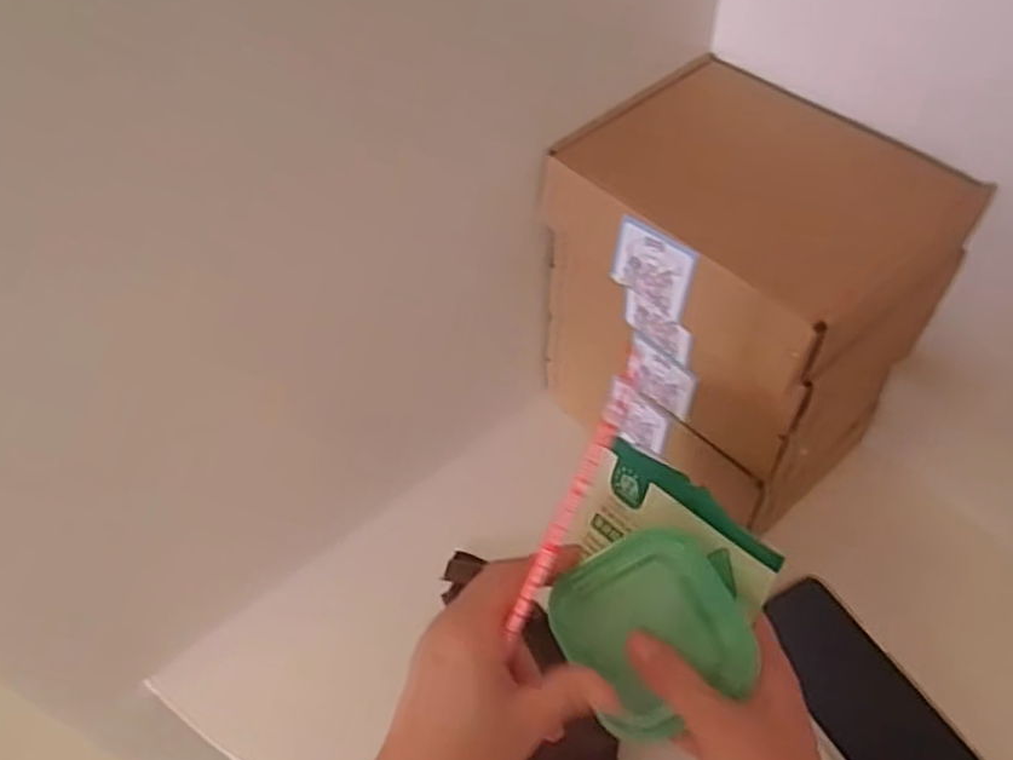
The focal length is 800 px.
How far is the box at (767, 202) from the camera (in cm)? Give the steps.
Opposite edges: (583, 127), (932, 271)
Physical span ~ 22.9 cm
Apparent span = sqrt((932 - 583)**2 + (271 - 127)**2) = 378 px
Depth = focal length * physical span / apparent span = 800 * 22.9 / 378 = 48.5 cm
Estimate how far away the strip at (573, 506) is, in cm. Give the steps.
Opposite edges: (637, 360), (508, 640)
Physical span ~ 14.0 cm
Apparent span = sqrt((637 - 508)**2 + (640 - 360)**2) = 308 px
Depth = focal length * physical span / apparent span = 800 * 14.0 / 308 = 36.4 cm
